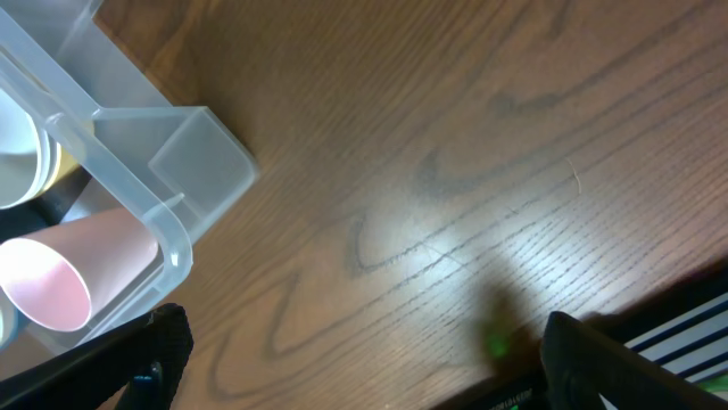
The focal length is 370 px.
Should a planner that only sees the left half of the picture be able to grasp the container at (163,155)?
Yes
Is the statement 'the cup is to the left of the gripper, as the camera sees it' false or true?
True
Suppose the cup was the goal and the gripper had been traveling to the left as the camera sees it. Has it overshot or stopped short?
Stopped short
